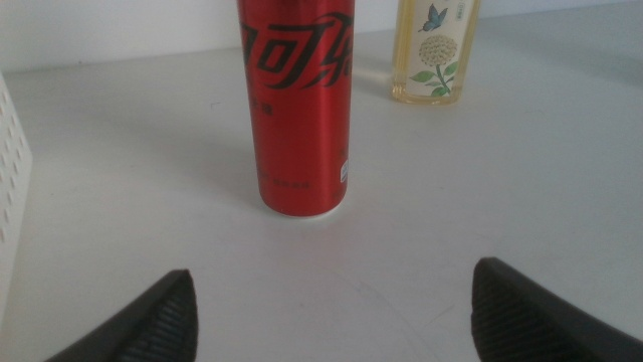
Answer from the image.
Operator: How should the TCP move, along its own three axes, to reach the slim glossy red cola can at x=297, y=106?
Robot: Left by 0.6 in; up by 0.8 in; forward by 5.2 in
